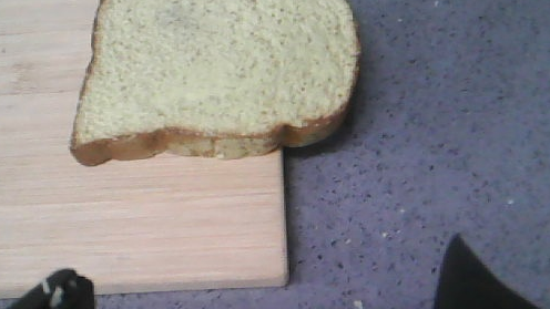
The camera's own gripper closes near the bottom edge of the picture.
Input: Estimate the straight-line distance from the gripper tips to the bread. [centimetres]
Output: Around 18 centimeters
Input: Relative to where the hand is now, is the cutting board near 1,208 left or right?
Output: Left
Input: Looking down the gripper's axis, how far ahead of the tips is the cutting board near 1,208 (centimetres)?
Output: Around 14 centimeters
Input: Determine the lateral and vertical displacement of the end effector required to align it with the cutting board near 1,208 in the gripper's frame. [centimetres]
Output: Left 13 centimeters; down 5 centimeters
